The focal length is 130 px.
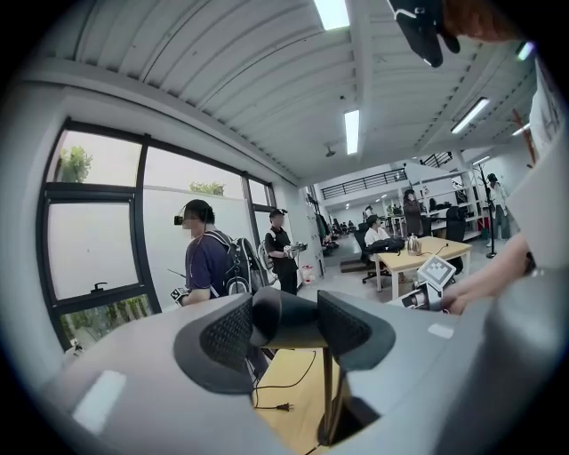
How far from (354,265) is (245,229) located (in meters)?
2.705

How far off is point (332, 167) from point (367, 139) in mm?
1361

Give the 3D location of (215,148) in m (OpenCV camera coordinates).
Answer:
(-0.927, -1.077, 1.572)

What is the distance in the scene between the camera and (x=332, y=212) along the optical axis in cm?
484.1

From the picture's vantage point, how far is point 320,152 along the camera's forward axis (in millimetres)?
2733

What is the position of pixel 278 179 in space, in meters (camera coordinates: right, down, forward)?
(-0.112, -1.166, 3.125)

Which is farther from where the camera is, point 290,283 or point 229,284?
point 290,283

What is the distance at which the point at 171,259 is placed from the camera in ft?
3.593

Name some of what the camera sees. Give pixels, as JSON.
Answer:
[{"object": "lamp", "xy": [283, 323]}]

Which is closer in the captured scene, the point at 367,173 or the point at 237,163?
the point at 237,163

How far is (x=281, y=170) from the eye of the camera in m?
3.052

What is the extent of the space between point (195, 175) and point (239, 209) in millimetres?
869

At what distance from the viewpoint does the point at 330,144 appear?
8.088 ft

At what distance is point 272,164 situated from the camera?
265.0cm

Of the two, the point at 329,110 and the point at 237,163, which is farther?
the point at 237,163

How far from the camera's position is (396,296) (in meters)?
1.044

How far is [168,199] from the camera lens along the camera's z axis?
1.170 m

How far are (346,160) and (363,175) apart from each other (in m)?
1.424
